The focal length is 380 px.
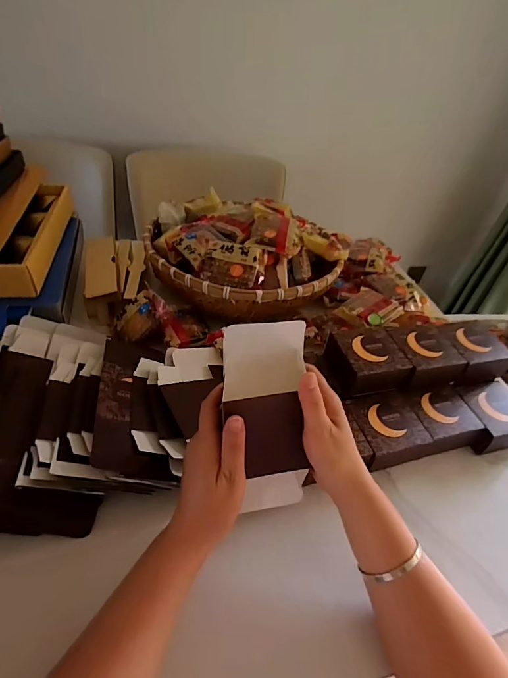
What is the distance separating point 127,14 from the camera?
1.08 m

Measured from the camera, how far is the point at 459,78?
131.6 centimetres

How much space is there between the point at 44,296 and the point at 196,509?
1.317ft

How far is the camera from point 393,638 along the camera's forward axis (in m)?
0.33

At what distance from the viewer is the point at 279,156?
4.785ft

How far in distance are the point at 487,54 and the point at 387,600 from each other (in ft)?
5.35

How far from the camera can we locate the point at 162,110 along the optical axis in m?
1.29

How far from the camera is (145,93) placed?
4.063 ft

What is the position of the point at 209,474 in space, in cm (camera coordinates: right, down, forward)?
(-3.9, 11.7, 32.9)

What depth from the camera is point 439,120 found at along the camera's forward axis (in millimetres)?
1396

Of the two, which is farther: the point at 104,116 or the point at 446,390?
the point at 104,116

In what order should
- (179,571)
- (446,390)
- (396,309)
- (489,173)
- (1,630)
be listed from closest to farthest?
(179,571), (1,630), (446,390), (396,309), (489,173)

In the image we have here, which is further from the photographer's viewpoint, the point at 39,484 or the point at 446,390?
the point at 446,390

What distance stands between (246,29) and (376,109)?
540 millimetres

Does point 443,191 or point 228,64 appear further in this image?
point 443,191

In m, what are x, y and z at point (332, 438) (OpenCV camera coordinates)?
(0.072, 0.092, 0.349)

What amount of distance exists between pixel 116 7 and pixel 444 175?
4.069 feet

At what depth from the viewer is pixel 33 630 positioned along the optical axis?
36.1 cm

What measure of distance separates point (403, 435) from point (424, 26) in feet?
4.72

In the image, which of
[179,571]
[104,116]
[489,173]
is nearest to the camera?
[179,571]

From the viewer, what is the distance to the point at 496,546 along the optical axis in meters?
0.44

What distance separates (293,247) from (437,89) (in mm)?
1207

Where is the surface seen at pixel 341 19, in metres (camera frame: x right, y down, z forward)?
(0.287, -1.043, 1.236)
